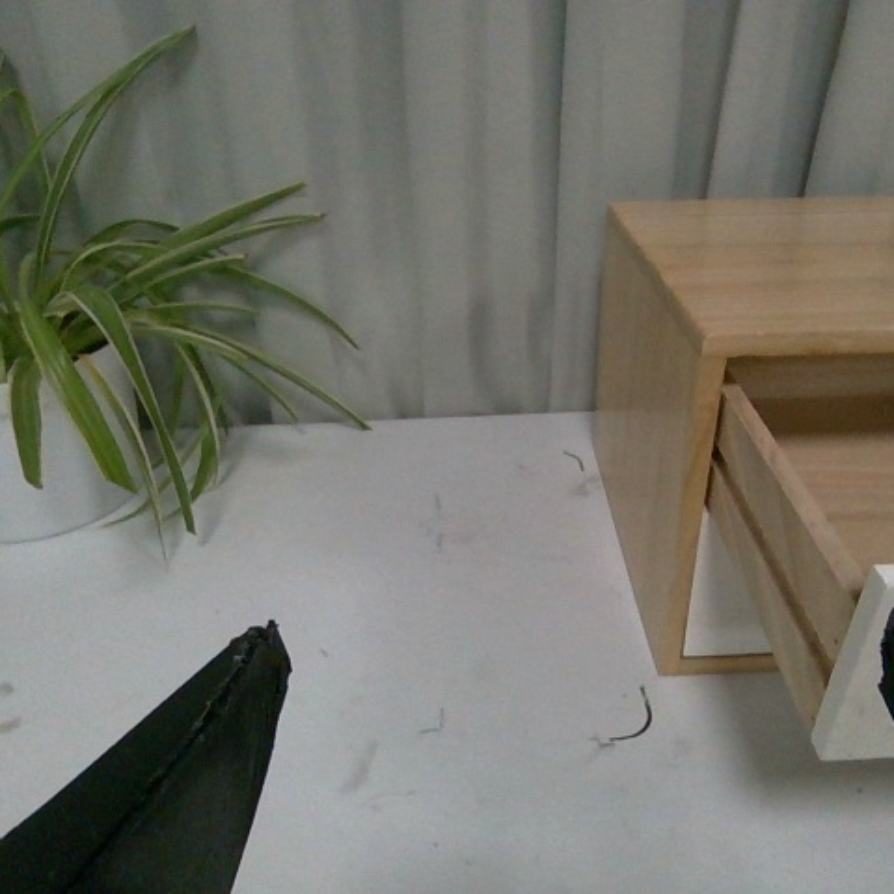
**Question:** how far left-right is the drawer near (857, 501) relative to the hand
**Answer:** Right 16.7 cm.

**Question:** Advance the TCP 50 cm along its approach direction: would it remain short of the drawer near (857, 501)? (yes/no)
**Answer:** No.

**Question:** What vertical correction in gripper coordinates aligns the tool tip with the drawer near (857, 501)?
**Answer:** Down 13.0 cm.

